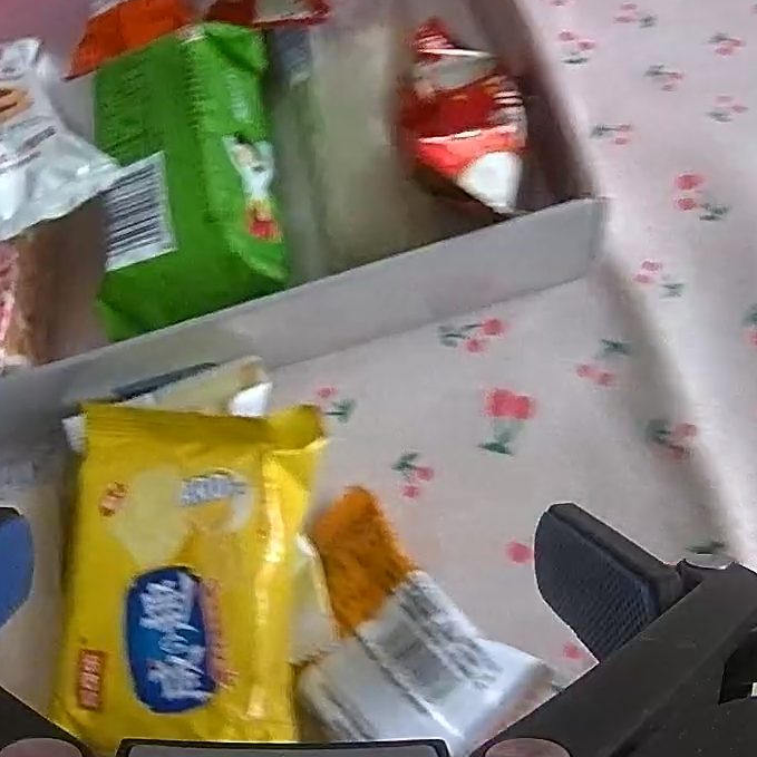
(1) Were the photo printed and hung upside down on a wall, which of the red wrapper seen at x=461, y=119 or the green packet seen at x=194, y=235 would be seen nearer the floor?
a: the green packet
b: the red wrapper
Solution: b
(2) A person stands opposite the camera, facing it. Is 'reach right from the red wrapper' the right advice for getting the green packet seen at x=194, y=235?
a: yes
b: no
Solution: a
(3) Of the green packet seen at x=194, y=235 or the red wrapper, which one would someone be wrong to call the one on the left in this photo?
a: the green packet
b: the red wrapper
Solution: b
